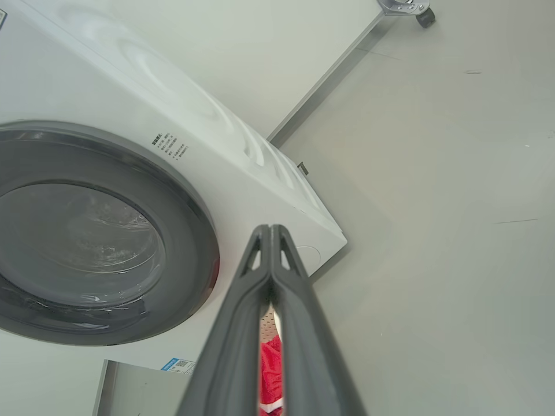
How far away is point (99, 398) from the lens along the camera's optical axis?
0.987 m

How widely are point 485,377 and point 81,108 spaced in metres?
0.604

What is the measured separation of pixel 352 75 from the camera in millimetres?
960

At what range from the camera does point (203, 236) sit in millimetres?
433

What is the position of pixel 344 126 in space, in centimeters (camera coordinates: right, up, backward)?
(19.7, 24.2, -85.3)

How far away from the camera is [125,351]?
1.962ft

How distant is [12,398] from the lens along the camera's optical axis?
0.795 m

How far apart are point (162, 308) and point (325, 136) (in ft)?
2.209

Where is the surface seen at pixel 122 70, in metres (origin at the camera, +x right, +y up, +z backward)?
(-0.197, 0.175, -0.344)

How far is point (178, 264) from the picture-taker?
47.0cm

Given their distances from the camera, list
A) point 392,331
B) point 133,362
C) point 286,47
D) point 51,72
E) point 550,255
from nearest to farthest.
1. point 51,72
2. point 550,255
3. point 392,331
4. point 133,362
5. point 286,47

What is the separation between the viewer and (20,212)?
15.78 inches

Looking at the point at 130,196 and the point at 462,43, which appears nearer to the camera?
the point at 130,196

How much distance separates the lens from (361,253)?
0.583 meters

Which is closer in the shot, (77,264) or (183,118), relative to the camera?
(183,118)

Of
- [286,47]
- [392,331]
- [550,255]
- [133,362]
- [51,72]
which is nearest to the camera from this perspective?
[51,72]

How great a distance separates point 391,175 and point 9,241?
72.7 cm

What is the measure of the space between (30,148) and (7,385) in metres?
0.987

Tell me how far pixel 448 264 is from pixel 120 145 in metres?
0.509

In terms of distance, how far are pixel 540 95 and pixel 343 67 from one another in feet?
2.196

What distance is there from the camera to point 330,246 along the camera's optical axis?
579mm

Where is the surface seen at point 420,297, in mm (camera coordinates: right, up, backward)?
(227, -143, -462)

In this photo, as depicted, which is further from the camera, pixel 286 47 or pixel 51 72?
pixel 286 47
